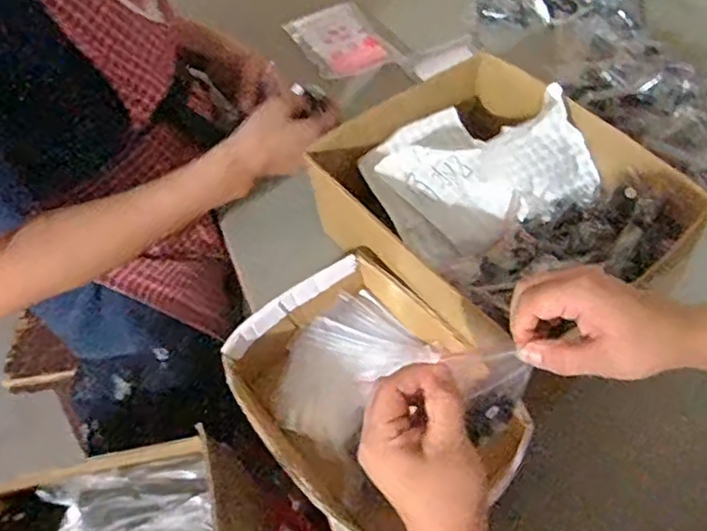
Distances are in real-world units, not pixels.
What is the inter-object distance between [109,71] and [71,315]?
29.7 centimetres

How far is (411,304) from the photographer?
0.609m

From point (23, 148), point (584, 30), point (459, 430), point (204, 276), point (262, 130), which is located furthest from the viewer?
point (584, 30)

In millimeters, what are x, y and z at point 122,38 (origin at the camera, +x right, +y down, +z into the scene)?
(-211, -210, 618)

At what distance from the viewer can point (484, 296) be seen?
558 millimetres

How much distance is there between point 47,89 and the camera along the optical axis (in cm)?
58.2

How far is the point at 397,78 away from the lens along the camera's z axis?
3.013ft

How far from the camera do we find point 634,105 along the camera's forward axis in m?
0.723

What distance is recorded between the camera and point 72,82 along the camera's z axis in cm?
59.5

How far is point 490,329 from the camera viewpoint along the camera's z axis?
512 millimetres

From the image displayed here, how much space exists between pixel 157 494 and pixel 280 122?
0.430 metres

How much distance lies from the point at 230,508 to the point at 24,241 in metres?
0.345

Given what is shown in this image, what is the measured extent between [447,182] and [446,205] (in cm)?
2.5

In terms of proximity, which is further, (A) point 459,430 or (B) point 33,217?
(B) point 33,217

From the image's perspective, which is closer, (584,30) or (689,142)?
(689,142)

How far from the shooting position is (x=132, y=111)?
0.637 metres

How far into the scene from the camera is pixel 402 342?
2.080 ft

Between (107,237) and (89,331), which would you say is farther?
(89,331)

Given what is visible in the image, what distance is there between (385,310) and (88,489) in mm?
406

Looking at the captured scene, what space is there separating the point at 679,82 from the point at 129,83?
0.657m

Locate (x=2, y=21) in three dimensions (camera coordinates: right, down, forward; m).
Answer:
(-0.278, -0.197, 0.548)

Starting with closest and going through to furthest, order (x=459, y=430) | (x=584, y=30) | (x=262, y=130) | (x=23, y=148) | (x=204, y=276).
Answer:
(x=459, y=430) < (x=23, y=148) < (x=262, y=130) < (x=204, y=276) < (x=584, y=30)

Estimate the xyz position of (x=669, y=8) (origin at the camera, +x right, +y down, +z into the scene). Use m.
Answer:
(0.491, -0.401, 0.931)
